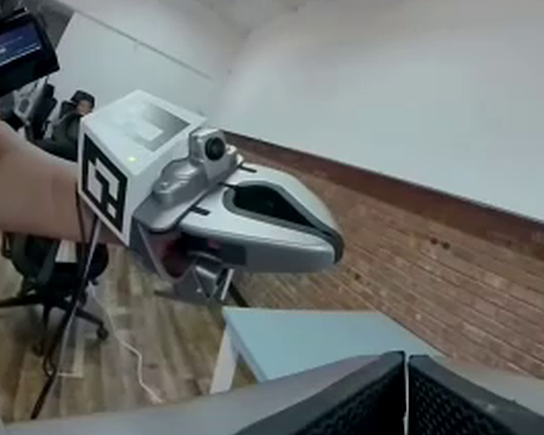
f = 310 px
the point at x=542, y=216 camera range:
77 cm
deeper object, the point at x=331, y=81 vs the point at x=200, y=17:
the point at x=200, y=17
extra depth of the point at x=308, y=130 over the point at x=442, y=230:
104 cm
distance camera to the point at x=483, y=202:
99 cm
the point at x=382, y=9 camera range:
195 cm
